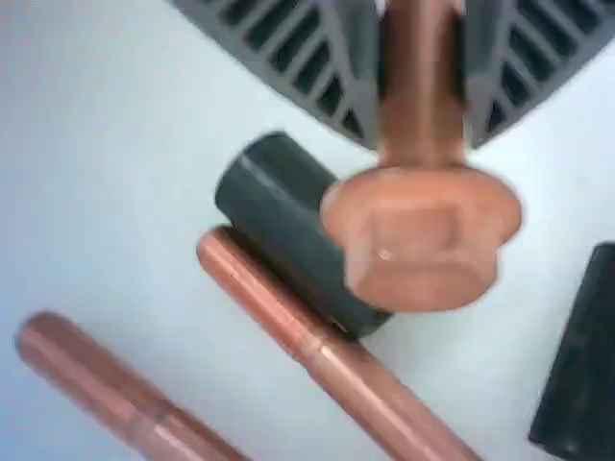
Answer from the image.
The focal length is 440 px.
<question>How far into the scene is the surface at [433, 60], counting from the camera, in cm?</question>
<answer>7.9 centimetres</answer>
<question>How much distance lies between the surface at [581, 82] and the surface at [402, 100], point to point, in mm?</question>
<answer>110 millimetres</answer>
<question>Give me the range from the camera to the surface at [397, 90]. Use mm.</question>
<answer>81 millimetres</answer>
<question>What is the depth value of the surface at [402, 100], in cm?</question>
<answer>8.0 centimetres</answer>
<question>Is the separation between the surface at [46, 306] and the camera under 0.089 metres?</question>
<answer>no</answer>
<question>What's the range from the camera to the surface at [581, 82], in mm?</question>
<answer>152 millimetres</answer>
